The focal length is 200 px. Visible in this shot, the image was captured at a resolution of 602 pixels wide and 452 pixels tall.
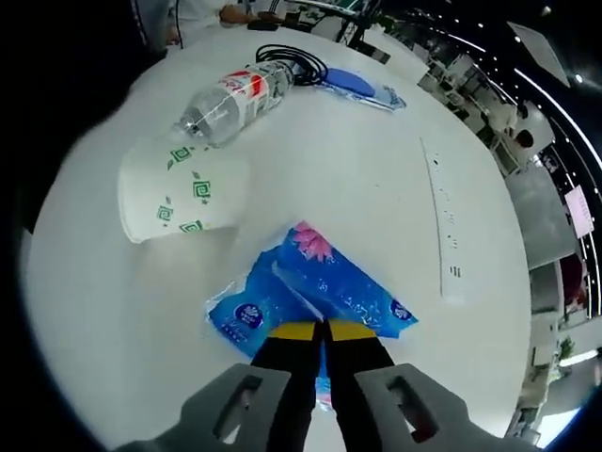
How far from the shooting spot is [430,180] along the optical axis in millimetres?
280

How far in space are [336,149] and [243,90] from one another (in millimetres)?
127

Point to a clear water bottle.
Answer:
(230, 99)

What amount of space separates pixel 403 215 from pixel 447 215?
10.6 centimetres

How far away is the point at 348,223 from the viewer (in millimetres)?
191

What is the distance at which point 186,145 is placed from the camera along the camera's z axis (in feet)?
0.318

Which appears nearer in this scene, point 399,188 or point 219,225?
point 219,225

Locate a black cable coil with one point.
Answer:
[292, 61]

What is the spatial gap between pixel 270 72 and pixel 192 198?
6.86 inches

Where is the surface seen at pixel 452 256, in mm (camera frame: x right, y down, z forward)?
(190, 38, 235)

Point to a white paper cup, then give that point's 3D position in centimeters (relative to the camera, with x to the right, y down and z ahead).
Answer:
[183,190], at (-7.5, -2.2, 9.2)

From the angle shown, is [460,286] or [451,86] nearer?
[460,286]

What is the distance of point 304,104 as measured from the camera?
0.795ft

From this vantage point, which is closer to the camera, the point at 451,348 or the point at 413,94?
the point at 451,348

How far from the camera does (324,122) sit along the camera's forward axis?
0.239 m

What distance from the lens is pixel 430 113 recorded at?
17.25 inches

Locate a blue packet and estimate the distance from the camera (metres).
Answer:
(362,87), 0.308 metres

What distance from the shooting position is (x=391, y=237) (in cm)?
20.5

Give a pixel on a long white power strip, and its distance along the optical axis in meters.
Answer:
(444, 226), 0.250 meters

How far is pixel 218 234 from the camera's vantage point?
14.6 cm

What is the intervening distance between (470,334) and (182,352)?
0.347 meters

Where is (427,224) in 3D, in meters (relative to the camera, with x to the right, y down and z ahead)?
(0.143, -0.007, 0.235)

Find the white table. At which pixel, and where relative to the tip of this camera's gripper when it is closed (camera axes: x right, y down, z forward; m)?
[357,179], offset (0.033, -0.112, 0.090)
